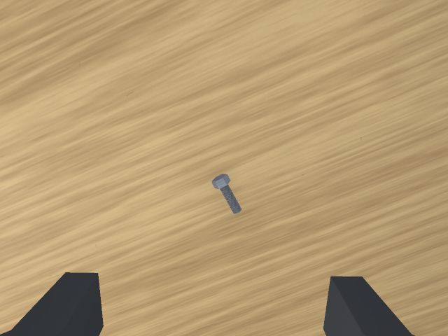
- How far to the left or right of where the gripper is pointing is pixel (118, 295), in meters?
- left by 0.057 m
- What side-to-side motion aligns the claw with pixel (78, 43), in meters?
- left by 0.061 m
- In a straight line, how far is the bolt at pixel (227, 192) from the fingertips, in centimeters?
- about 6.6 cm
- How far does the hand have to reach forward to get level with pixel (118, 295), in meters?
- about 0.071 m
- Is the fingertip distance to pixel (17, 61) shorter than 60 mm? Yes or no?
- no
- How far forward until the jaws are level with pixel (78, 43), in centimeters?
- about 6.9 cm
